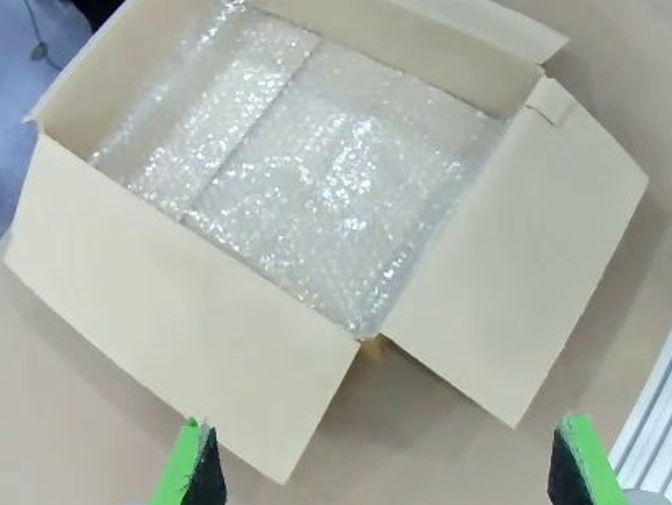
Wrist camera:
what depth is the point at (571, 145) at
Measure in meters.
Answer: 0.428 m
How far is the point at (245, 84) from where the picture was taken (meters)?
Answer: 0.570 m
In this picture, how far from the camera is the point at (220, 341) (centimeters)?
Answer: 41.9 cm
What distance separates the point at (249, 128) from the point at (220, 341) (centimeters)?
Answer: 22.6 cm
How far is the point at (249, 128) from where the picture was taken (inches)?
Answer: 21.8 in
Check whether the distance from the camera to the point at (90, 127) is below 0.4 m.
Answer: no
